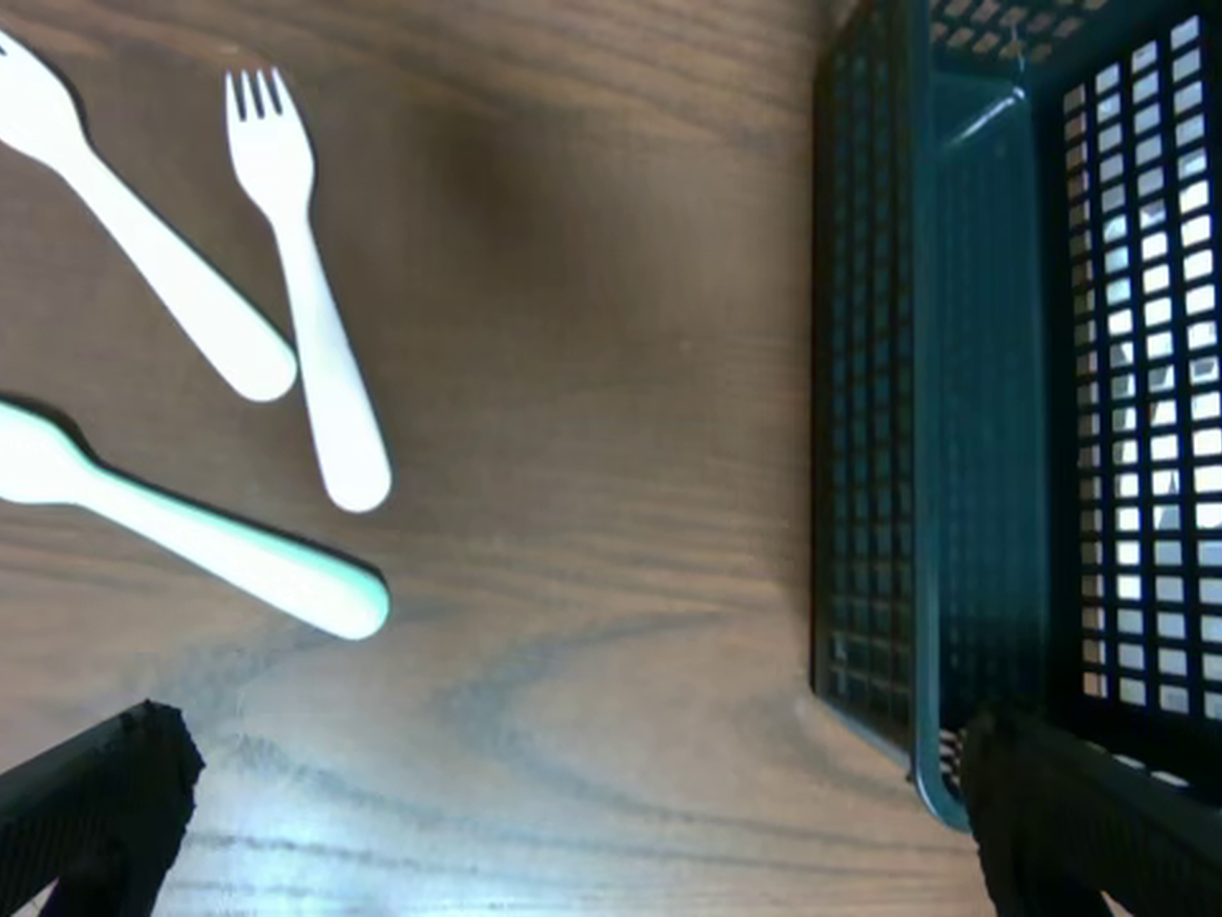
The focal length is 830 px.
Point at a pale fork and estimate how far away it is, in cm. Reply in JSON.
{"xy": [271, 151], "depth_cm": 28.3}
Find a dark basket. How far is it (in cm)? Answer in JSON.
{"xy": [1052, 495], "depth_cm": 32.6}
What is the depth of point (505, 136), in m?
0.305
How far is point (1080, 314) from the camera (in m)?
0.321
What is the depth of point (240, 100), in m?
0.285
